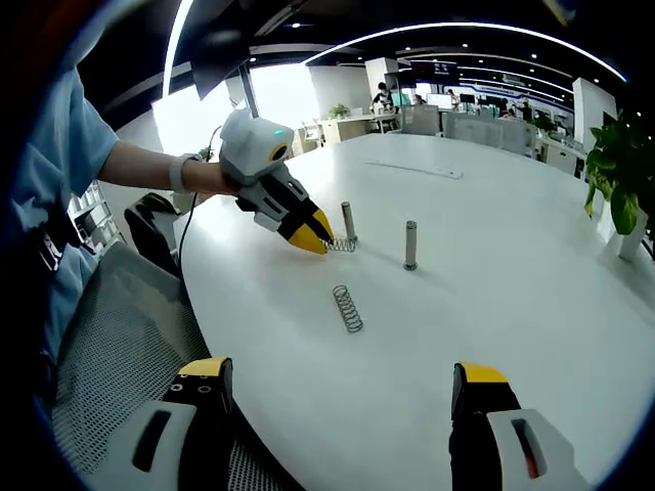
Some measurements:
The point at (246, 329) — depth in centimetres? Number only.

22.0

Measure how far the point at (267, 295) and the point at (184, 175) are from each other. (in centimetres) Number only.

19.9

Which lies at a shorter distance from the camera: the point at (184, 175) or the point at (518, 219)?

point at (184, 175)

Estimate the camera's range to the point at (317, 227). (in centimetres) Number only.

28.0

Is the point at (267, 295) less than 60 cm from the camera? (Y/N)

Y

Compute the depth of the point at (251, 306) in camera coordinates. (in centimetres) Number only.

24.7

